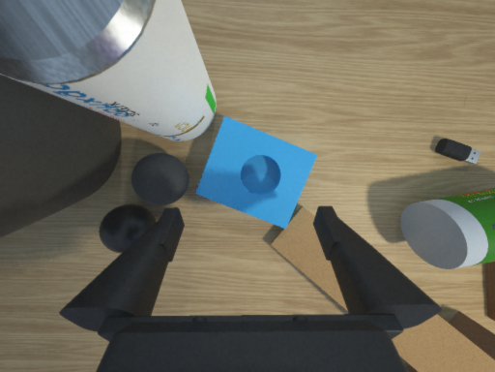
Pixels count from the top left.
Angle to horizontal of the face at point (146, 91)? 90°
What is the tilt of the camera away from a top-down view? 6°
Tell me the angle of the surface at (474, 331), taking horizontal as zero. 90°
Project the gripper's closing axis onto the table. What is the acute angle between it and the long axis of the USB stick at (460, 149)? 19°
